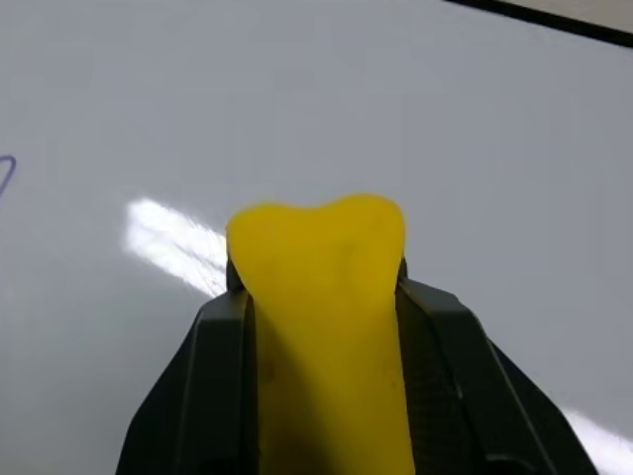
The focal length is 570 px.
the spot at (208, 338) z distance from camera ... 8 cm.
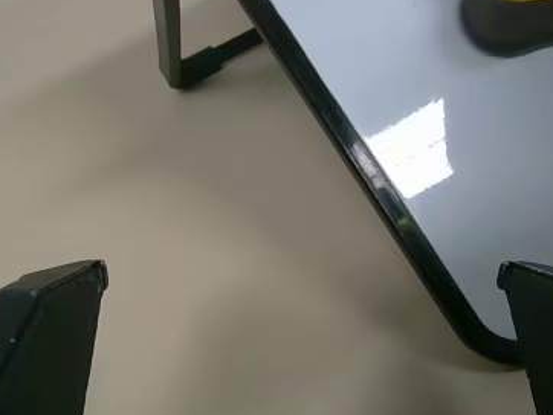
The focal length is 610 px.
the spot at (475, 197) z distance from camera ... 13 cm.
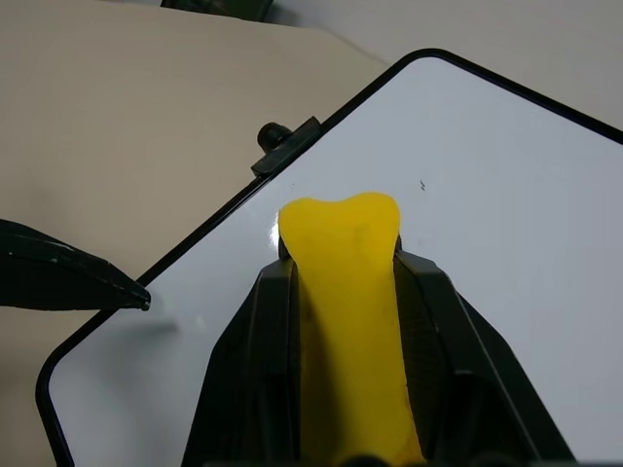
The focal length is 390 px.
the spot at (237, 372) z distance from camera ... 6 cm.
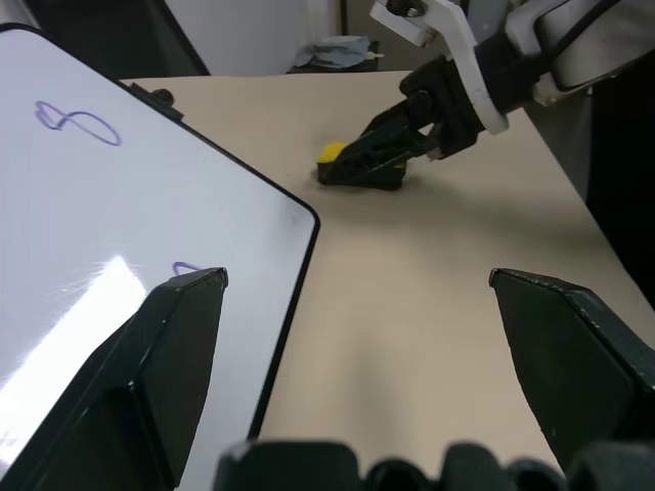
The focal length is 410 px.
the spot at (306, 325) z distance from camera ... 22 cm.
